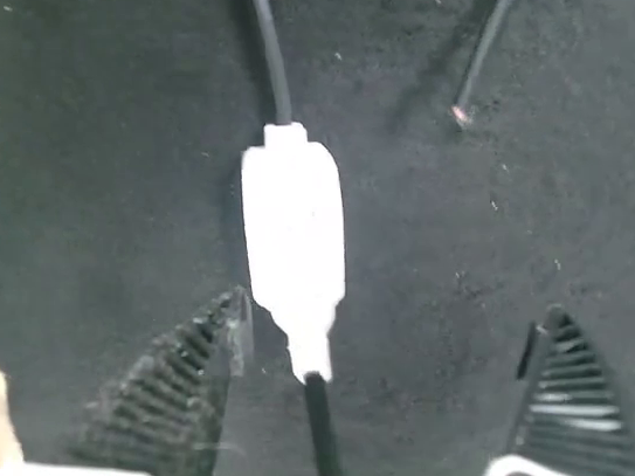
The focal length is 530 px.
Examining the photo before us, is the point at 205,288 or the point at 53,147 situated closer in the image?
the point at 53,147

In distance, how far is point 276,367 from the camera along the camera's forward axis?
20.8cm

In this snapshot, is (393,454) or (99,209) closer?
(99,209)

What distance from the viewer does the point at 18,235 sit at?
0.173 meters

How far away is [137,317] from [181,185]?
5.4 centimetres

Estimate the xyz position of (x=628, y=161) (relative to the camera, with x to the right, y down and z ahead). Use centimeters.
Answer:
(10.6, -2.6, 18.7)

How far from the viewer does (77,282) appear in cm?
18.2

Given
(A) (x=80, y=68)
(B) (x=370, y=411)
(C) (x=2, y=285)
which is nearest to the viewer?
(A) (x=80, y=68)

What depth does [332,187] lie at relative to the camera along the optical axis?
6.70 inches

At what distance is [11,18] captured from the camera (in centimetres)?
14.7

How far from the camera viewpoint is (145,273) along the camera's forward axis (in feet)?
0.604

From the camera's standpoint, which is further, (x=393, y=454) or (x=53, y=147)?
(x=393, y=454)

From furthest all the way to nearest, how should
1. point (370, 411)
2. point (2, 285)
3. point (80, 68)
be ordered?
point (370, 411), point (2, 285), point (80, 68)

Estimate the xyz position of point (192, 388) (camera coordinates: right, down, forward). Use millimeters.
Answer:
(-23, 28, 97)

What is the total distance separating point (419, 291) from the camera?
0.200 m

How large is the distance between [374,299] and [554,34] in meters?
0.105

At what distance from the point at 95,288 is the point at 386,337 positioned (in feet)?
0.358

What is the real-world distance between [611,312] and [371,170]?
11.6cm

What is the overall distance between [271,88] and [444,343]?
118mm

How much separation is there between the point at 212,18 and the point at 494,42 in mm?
85

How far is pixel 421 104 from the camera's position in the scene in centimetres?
17.1

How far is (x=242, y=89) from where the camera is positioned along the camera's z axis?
0.163 meters

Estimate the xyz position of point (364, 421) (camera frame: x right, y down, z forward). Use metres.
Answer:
(0.020, 0.077, 0.224)
